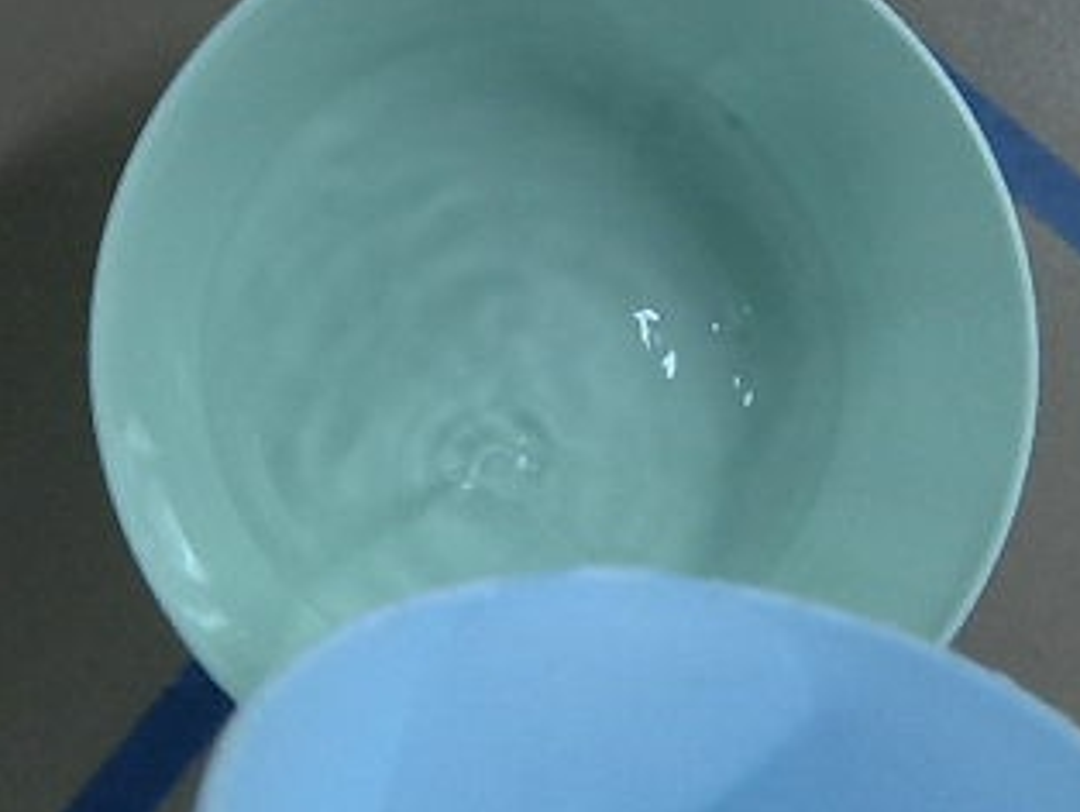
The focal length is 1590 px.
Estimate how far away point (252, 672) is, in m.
0.197
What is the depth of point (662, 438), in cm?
23.9
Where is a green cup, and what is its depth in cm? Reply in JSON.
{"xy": [558, 228], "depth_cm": 23.9}
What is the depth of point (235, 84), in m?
0.200
